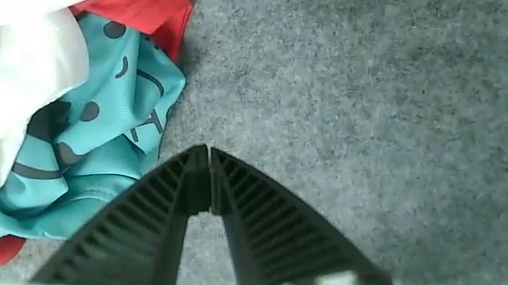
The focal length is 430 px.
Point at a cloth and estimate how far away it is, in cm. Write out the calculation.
Location: (93, 142)
Edges: (1, 235), (154, 45)
Apparent size = √((154 − 1)² + (235 − 45)²) = 244 px
True size ≈ 10.5 cm
Depth = focal length × true size / apparent size = 430 × 10.5 / 244 = 18.5 cm
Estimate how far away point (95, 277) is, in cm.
7.8
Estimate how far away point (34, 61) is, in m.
0.168
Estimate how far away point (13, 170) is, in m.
0.179
